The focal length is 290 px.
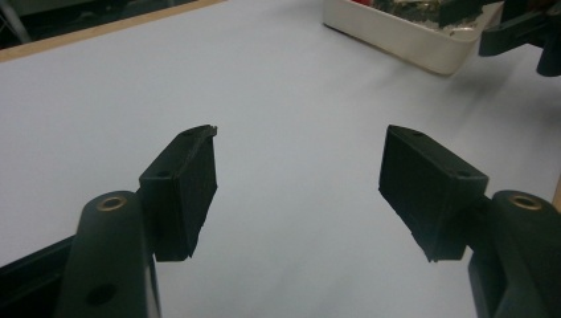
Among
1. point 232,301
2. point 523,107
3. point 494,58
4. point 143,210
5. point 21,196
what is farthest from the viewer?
point 494,58

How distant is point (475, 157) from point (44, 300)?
12.54 inches

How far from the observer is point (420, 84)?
0.354m

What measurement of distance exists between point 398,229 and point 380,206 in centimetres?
2.3

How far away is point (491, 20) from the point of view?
1.269 feet

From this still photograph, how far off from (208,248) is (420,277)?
0.139m

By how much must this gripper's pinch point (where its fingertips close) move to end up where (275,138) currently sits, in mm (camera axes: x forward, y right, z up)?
(158, -9, 15)

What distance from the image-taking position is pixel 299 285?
176 mm

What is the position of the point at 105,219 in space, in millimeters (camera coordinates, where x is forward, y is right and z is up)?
(66, -41, -14)

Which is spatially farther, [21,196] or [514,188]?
[514,188]

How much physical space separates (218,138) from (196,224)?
0.182 metres

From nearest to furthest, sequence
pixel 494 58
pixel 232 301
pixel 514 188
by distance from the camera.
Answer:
pixel 232 301
pixel 514 188
pixel 494 58

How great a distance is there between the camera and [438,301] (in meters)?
0.179

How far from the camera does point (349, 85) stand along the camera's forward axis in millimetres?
339

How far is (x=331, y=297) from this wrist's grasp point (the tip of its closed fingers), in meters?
0.111

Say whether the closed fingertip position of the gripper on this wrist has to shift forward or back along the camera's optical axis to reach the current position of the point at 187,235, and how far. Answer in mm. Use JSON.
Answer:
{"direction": "back", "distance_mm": 29}

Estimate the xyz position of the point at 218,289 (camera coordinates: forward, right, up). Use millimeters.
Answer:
(170, -37, -77)

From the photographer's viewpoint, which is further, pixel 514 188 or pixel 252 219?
pixel 514 188

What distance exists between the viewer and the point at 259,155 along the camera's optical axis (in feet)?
0.817

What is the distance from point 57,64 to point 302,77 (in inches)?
11.00

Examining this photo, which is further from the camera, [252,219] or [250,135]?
[250,135]

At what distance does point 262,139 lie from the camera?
0.263 metres

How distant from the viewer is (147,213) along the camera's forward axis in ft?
0.246

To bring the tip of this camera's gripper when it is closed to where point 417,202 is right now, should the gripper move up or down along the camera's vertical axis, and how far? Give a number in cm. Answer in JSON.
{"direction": "down", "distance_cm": 1.7}

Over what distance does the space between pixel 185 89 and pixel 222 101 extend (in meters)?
0.045

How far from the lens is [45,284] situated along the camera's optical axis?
62mm

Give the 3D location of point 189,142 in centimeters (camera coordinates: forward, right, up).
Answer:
(9.2, -2.9, 0.5)
